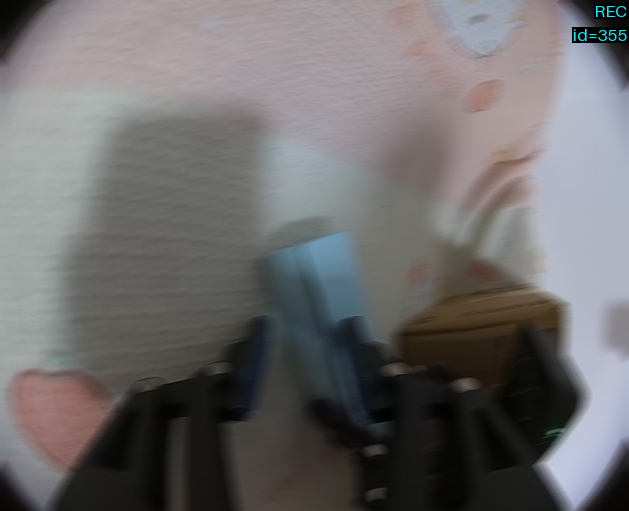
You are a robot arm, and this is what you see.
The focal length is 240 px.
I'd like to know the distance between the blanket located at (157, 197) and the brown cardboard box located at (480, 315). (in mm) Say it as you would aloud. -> Two hundred eighty millimetres.
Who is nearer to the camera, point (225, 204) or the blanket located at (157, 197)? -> The blanket located at (157, 197).
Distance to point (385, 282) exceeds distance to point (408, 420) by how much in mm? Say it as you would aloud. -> One hundred seventy-seven millimetres.
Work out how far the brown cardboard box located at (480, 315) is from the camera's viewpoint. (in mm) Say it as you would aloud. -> Two hundred one millimetres.
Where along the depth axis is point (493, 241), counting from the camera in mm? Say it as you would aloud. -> Three hundred ninety-three millimetres.
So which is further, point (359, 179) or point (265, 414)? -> Point (359, 179).
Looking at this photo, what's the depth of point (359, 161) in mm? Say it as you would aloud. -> Two hundred three millimetres.
